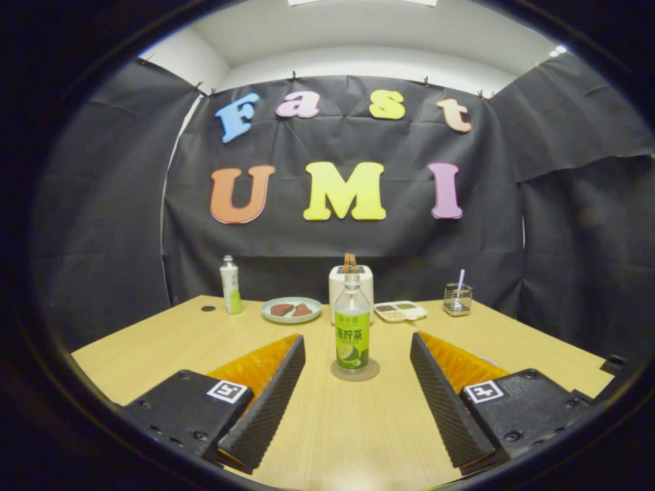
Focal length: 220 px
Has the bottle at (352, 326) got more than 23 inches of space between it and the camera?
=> no
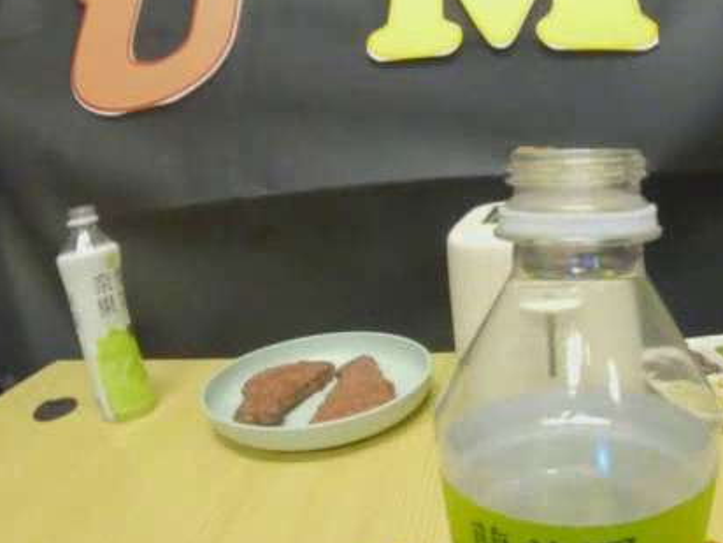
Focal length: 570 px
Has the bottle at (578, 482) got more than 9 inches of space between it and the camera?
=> no
